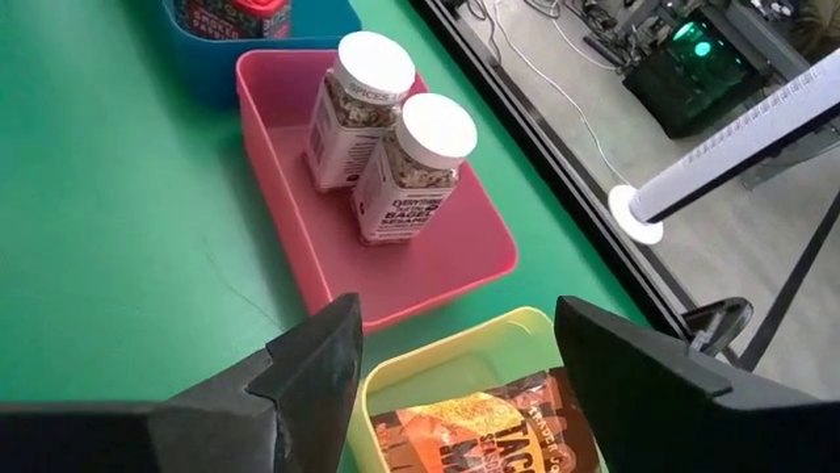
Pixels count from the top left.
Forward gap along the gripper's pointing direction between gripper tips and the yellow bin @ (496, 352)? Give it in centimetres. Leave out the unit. 14.1
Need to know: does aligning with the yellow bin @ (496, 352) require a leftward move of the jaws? nope
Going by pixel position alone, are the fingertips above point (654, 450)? yep
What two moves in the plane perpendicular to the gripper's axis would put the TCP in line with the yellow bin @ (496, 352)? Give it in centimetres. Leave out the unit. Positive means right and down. +3.7, +11.3
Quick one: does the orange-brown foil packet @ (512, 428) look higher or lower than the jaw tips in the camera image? lower
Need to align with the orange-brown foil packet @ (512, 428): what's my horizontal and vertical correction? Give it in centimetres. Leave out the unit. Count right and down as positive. +3.9, +12.9
